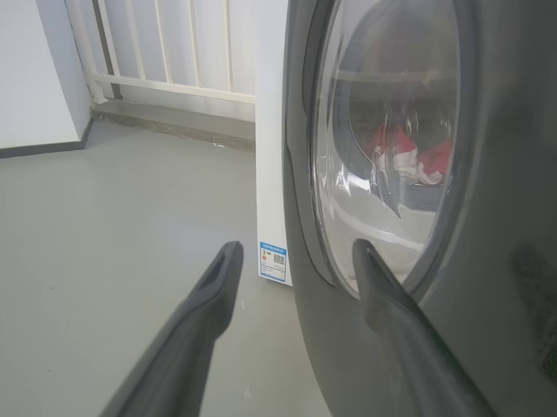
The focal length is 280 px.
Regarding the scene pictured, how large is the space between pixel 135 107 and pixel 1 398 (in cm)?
141.5

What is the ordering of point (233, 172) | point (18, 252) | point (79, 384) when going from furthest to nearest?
point (233, 172) → point (18, 252) → point (79, 384)

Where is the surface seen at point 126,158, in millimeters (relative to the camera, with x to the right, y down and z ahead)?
(-601, -196, 1168)

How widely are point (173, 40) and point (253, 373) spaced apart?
55.73 inches

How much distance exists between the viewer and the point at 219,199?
3.153 ft

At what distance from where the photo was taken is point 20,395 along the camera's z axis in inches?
17.54

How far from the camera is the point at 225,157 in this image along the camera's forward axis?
48.27 inches

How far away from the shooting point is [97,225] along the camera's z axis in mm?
814

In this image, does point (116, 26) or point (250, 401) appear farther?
point (116, 26)

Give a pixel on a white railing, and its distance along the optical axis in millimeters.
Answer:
(176,88), 1402 millimeters

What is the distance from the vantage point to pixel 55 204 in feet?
2.903

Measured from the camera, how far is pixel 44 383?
46.5cm

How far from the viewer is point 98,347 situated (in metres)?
0.525

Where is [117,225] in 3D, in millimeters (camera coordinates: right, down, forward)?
(-450, 49, 816)

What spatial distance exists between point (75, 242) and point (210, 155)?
622 millimetres

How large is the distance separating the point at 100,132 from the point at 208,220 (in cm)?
91.8

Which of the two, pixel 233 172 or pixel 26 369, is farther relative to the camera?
pixel 233 172

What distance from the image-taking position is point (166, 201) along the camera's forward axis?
0.932 m
